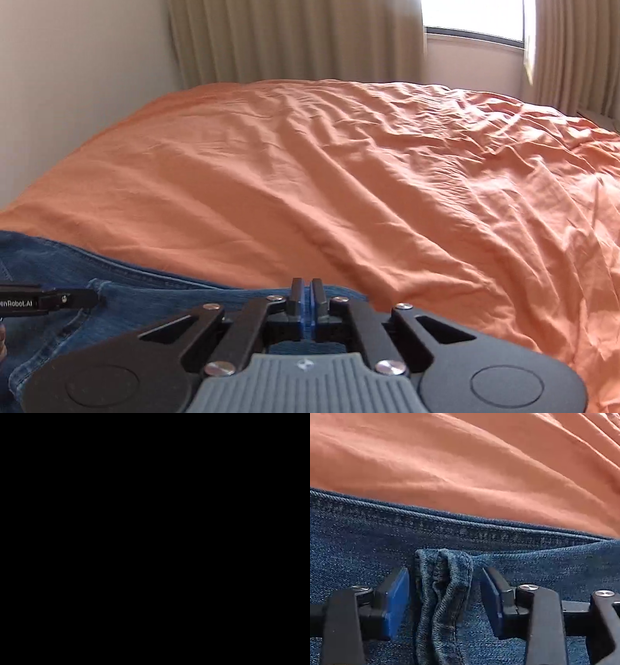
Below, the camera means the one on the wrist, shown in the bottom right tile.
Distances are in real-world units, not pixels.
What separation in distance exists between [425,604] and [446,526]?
52mm

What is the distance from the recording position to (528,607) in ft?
0.346

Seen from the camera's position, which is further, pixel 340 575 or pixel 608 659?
pixel 340 575

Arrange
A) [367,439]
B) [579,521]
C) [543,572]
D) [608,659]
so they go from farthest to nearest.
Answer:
1. [579,521]
2. [367,439]
3. [543,572]
4. [608,659]

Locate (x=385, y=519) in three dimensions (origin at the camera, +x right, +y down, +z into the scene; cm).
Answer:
(-4.3, -1.0, 18.5)

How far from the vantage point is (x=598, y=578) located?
207mm

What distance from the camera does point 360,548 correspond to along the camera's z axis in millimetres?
169

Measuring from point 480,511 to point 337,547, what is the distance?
10.0cm

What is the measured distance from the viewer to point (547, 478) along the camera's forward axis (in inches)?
11.17

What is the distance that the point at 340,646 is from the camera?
7.2 centimetres

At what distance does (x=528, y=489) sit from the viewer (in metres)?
0.270

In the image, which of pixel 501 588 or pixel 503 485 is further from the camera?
pixel 503 485

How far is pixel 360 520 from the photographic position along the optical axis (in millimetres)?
177

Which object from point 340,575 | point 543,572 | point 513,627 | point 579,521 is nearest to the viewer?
point 513,627

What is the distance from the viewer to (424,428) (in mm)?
265

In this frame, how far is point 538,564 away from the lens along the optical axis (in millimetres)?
202

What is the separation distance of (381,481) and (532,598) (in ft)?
0.452

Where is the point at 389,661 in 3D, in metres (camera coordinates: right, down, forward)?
(-0.033, 0.057, 0.147)

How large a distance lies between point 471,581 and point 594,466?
221 mm

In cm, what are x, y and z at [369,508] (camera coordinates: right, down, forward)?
(-5.3, -1.6, 18.4)

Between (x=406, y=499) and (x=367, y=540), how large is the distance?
45 mm

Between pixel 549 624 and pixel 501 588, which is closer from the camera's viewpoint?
pixel 549 624

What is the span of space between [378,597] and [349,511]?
0.088 metres
